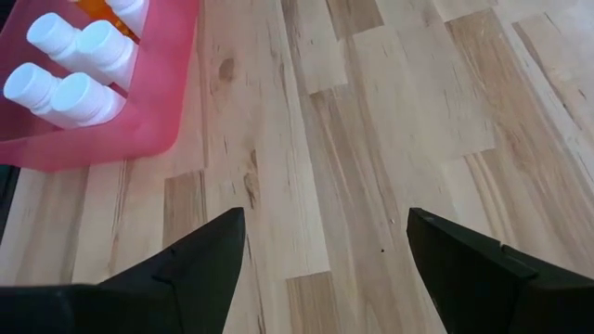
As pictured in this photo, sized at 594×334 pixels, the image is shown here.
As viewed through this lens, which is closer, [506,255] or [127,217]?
[506,255]

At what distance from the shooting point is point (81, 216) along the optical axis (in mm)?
278

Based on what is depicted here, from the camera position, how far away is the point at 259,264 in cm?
21.6

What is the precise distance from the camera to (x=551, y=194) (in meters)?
0.183

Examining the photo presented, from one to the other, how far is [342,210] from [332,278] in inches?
1.84

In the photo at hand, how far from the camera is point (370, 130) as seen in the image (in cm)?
23.2

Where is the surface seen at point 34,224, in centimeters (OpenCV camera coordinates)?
(-26.0, 5.5, 29.1)

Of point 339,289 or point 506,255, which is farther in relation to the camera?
point 339,289

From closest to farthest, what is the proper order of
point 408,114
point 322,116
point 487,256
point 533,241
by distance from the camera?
point 487,256, point 533,241, point 408,114, point 322,116

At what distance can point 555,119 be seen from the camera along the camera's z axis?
19.8 centimetres

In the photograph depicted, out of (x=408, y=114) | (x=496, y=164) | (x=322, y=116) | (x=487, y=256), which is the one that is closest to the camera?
(x=487, y=256)

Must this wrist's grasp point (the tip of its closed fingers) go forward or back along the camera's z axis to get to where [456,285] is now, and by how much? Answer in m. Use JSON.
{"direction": "back", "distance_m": 0.031}

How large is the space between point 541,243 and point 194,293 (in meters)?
0.198

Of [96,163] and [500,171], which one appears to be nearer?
[500,171]

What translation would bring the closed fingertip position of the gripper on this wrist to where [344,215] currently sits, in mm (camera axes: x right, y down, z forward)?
(20, 15, 103)

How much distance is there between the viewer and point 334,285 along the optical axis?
197mm

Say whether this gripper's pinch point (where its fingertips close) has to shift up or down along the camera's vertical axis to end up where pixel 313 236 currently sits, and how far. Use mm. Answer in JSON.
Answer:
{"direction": "down", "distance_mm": 30}

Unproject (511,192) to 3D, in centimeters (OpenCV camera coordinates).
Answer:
(13.4, 1.5, 18.9)

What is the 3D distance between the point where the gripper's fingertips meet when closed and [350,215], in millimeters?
106

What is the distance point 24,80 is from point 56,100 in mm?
50

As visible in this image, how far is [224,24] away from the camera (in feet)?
1.065

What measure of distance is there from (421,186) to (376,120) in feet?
0.204

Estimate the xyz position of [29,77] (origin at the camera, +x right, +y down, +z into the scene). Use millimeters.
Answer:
(-228, -76, 251)

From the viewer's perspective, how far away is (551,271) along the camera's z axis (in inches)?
2.45

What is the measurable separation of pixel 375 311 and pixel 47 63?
1.422 feet

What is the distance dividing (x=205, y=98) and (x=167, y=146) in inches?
2.28

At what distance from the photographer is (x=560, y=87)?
8.07 inches
